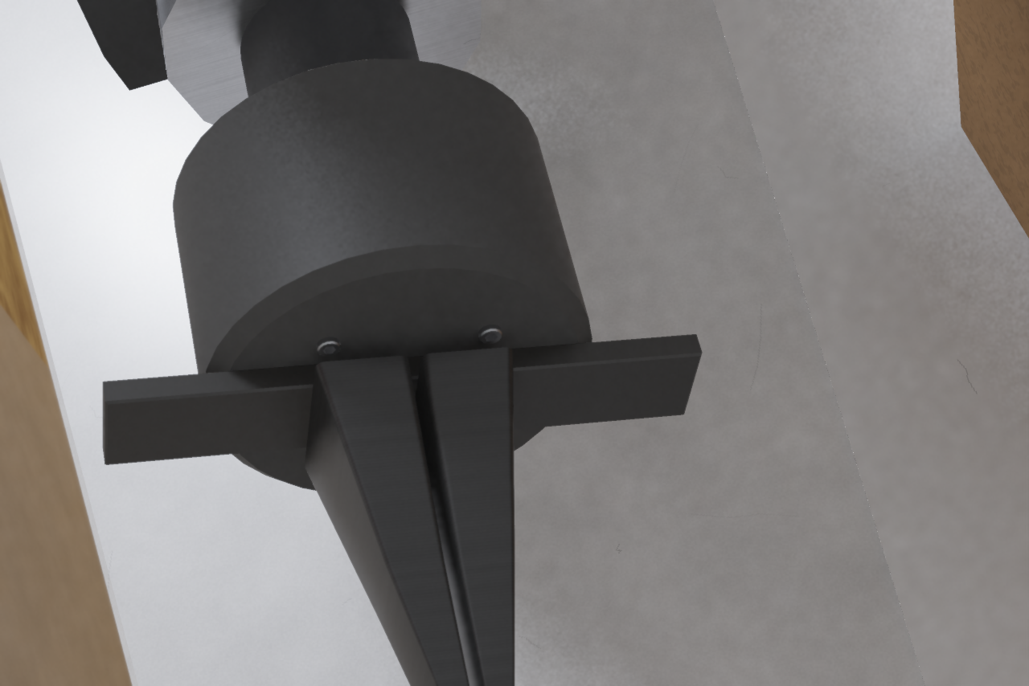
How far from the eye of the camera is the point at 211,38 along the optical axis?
0.59 meters

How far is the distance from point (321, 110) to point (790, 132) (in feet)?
0.73

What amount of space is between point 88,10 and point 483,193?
0.455 ft

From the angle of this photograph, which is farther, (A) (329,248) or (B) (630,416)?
(B) (630,416)

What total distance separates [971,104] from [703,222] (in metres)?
0.08

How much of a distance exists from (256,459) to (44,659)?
34.97 inches

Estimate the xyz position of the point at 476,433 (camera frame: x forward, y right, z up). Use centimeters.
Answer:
(51.2, -0.8, -1.8)

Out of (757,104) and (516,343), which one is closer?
(516,343)

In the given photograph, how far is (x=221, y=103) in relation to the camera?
2.005 feet

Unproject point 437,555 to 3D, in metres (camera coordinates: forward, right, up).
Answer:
(0.497, -0.015, -0.042)

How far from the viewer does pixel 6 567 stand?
1389 mm

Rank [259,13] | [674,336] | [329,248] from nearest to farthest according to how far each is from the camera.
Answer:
1. [329,248]
2. [674,336]
3. [259,13]

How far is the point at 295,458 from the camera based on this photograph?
0.55m

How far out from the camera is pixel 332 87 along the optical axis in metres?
0.53

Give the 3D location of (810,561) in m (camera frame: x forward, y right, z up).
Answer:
(0.656, 0.077, -0.056)

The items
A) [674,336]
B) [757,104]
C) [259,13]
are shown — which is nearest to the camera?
[674,336]

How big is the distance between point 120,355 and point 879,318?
215mm

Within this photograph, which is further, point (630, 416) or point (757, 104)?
point (757, 104)

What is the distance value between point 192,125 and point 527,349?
255 millimetres

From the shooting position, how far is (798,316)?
69.0cm

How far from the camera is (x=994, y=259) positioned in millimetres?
686

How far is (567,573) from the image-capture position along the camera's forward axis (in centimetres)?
66.7

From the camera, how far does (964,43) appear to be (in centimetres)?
66.4
